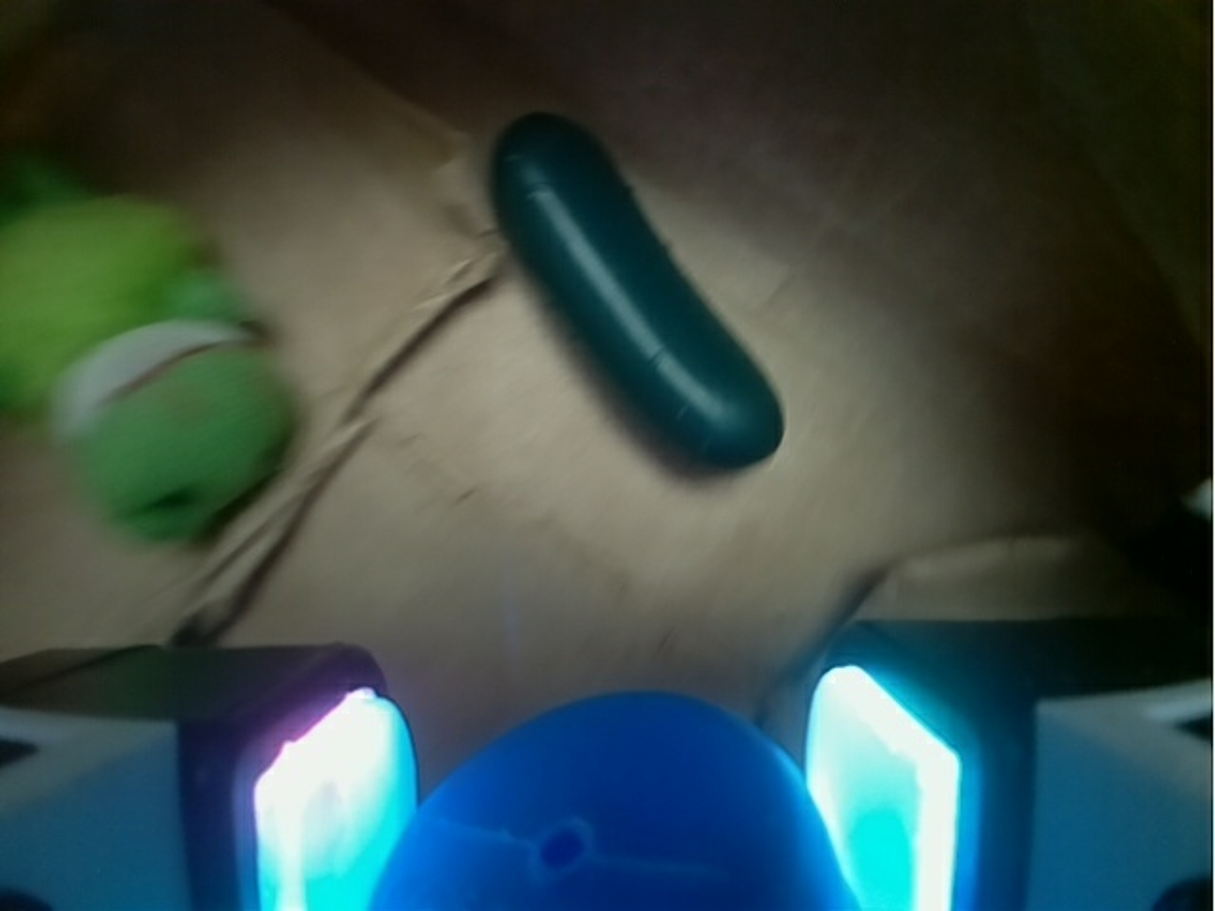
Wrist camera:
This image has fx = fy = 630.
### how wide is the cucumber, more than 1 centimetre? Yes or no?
Yes

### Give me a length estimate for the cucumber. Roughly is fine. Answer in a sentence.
A ruler laid along the cucumber would read about 7 centimetres.

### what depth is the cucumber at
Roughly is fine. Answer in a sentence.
The photo places the cucumber at a depth of 10 centimetres.

